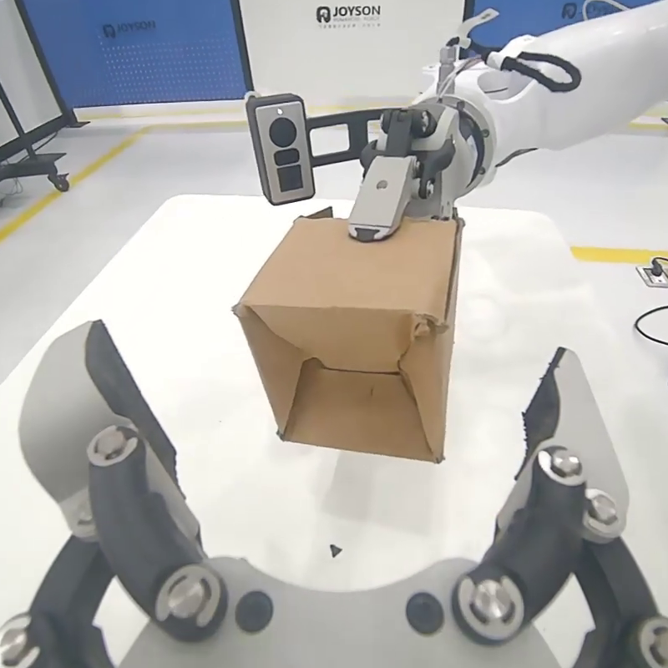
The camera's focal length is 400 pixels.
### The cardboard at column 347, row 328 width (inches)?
3.1 inches

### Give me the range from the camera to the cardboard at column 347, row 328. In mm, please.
153 millimeters

